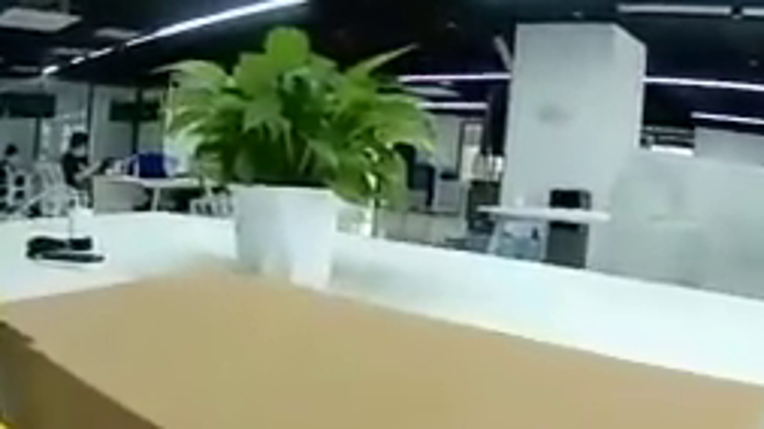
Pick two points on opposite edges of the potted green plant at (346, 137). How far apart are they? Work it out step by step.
Physical span ≈ 28.1 cm
Edges: (223, 183), (421, 111)
Apparent span = sqrt((421 - 223)^2 + (183 - 111)^2) = 211 px
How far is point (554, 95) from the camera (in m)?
5.788
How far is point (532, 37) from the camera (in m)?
5.770
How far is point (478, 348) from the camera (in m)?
0.219
